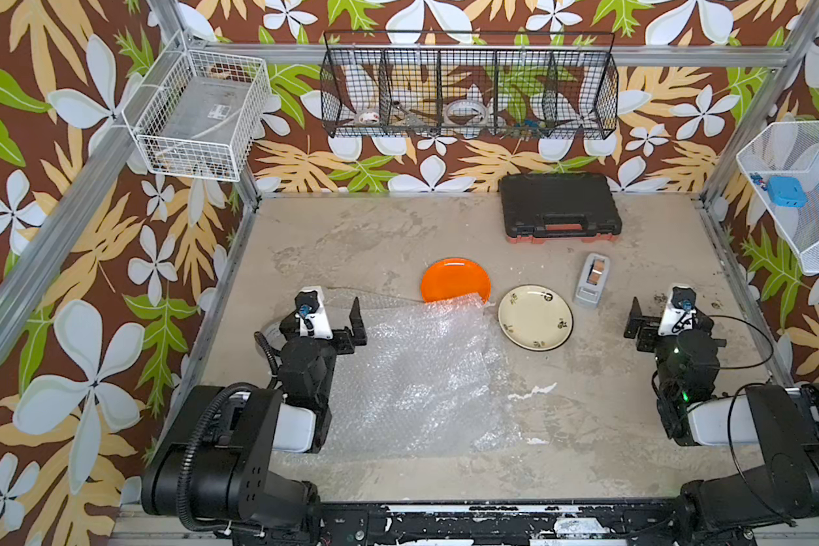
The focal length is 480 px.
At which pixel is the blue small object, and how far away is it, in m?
(789, 191), 0.874 m
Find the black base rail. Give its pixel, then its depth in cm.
(349, 534), 75.2 cm
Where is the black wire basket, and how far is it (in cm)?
(385, 85), 98.2 cm
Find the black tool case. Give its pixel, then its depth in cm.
(536, 207), 117.6 cm
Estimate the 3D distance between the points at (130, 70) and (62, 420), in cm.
55.5
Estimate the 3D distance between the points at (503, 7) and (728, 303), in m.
0.774
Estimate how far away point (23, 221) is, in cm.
59.6
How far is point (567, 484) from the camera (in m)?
0.810
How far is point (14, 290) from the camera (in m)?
0.567
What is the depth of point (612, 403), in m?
0.901
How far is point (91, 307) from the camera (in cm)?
71.4
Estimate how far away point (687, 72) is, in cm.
100.0
